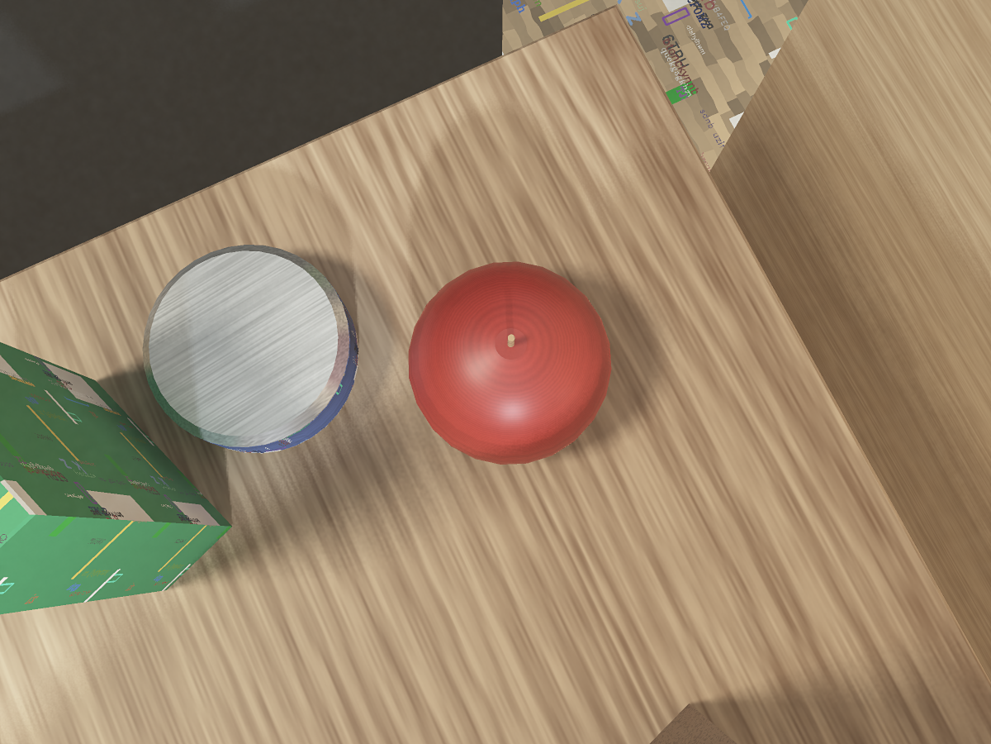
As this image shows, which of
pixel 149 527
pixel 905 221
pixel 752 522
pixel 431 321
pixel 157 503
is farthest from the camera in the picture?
pixel 905 221

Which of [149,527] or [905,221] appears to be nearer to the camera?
[149,527]

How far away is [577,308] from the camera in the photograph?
0.356 m

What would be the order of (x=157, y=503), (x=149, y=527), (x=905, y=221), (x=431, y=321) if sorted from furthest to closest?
(x=905, y=221) → (x=431, y=321) → (x=157, y=503) → (x=149, y=527)

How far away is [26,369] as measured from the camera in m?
0.334

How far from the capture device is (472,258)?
426 mm

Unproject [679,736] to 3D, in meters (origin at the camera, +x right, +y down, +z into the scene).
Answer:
(0.071, 0.142, 0.366)

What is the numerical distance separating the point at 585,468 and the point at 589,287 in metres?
0.081

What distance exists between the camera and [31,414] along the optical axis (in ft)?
0.971

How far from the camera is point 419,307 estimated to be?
1.384ft

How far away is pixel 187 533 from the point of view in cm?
35.6

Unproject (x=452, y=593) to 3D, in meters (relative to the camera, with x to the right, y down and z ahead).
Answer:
(-0.018, 0.094, 0.400)

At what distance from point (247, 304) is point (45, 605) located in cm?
14.3

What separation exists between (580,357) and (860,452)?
14.7 centimetres

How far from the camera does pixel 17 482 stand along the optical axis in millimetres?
239

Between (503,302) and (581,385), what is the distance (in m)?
0.043

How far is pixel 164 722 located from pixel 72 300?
0.188m

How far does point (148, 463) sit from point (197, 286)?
2.93 inches

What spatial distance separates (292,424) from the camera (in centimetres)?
37.8

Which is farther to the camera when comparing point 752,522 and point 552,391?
point 752,522

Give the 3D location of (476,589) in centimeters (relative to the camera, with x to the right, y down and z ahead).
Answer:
(-0.8, 9.2, 40.0)

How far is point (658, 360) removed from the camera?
1.369 feet

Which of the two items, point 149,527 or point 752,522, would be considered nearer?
point 149,527
